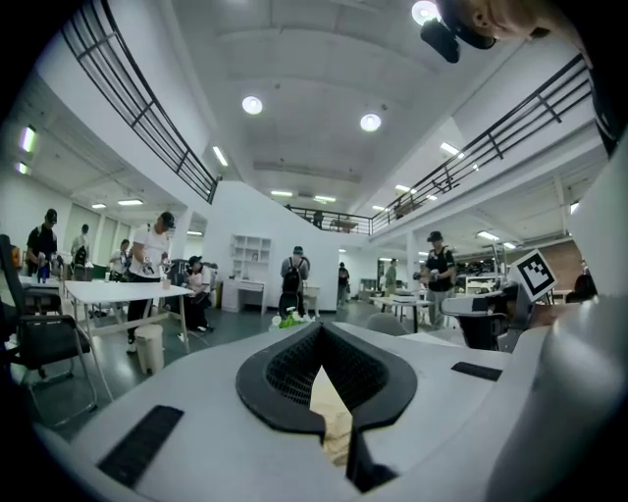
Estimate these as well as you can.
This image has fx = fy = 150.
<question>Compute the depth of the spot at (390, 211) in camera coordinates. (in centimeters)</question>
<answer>494.8</answer>
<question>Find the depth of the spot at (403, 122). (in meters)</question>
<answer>3.531</answer>
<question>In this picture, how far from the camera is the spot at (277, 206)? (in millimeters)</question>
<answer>4137</answer>
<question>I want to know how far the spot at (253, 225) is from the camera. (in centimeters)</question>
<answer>389.6</answer>
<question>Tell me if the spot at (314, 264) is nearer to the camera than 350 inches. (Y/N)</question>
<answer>Y</answer>
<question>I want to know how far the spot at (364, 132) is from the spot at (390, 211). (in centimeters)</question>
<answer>307.2</answer>
